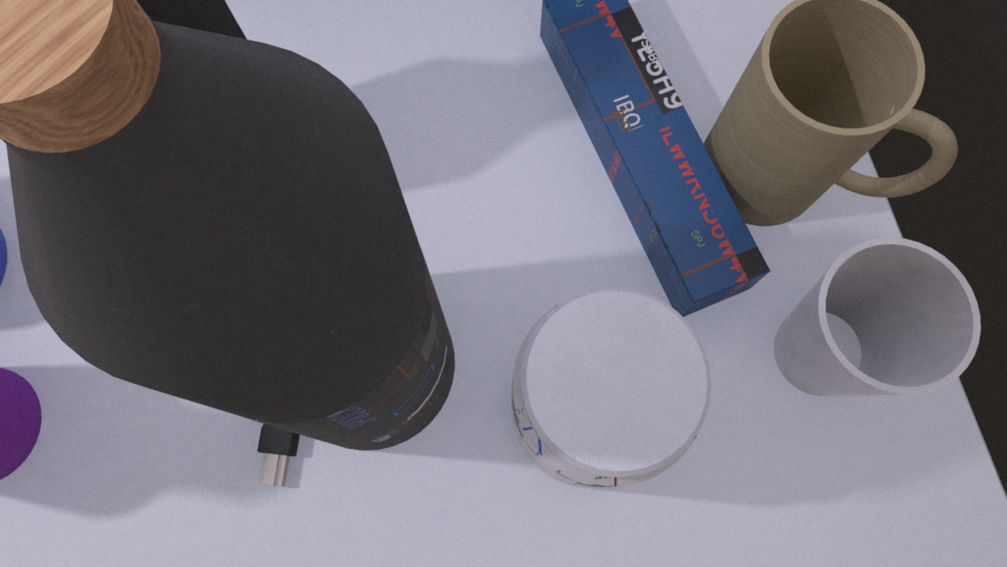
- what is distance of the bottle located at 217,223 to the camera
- 14.7 cm
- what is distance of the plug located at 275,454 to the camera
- 38.9 cm
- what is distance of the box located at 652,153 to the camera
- 40.2 cm
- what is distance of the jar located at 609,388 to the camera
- 29.9 cm
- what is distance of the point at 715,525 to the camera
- 39.1 cm
